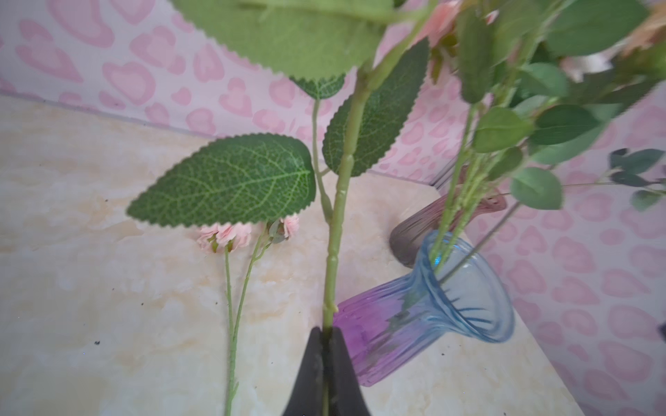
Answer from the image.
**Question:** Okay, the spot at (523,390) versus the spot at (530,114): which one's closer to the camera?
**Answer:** the spot at (530,114)

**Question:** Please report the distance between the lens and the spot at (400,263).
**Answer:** 521 millimeters

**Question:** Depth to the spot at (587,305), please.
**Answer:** 547 millimeters

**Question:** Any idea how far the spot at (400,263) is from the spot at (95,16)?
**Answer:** 660 millimeters

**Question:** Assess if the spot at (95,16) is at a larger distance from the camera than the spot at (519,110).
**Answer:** yes

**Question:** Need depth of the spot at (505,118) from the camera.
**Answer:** 165 millimeters

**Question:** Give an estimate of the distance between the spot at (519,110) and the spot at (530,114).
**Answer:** 9 millimeters

